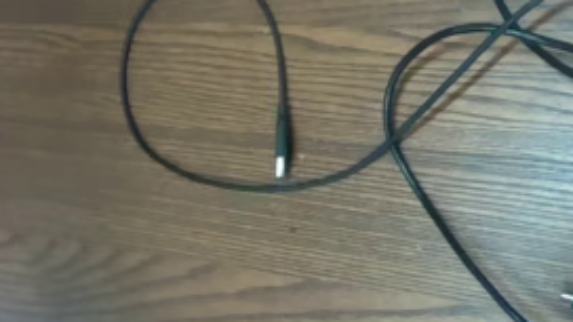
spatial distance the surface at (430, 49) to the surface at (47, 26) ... 308 millimeters
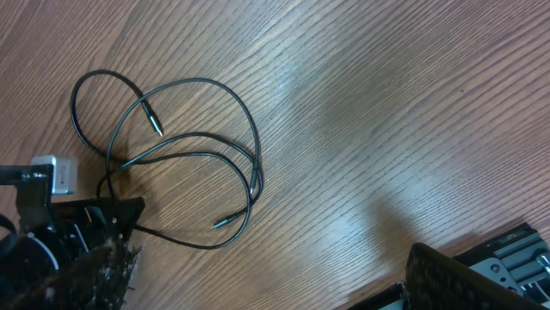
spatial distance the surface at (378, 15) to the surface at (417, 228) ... 258 millimeters
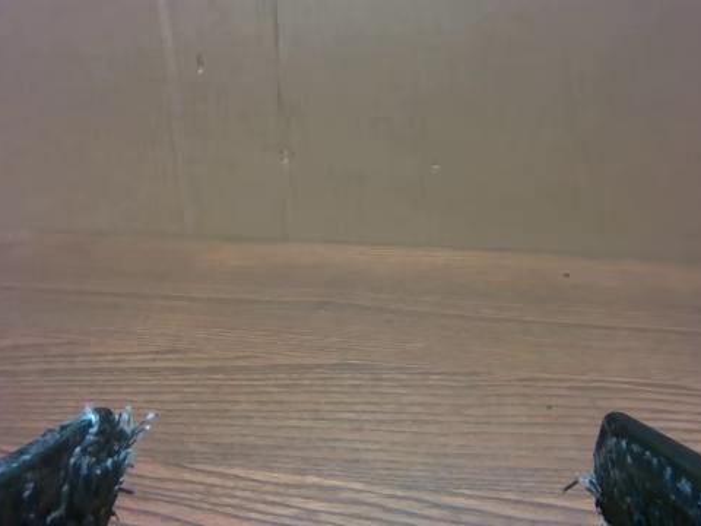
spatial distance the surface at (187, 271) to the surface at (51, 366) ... 189 millimeters
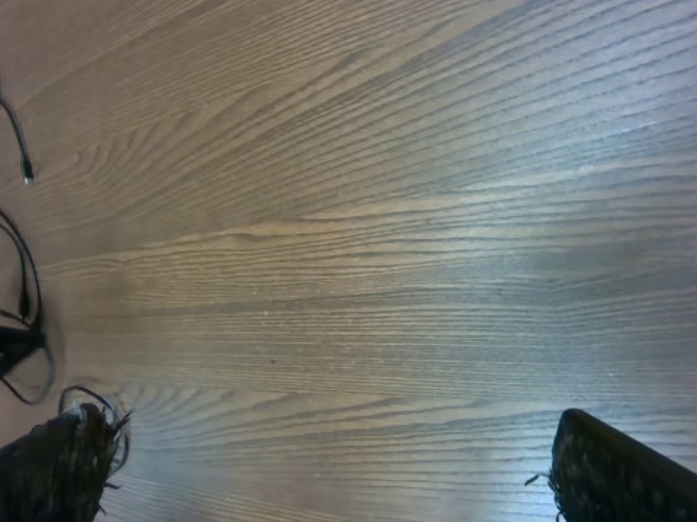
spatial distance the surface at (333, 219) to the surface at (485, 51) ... 171 millimeters
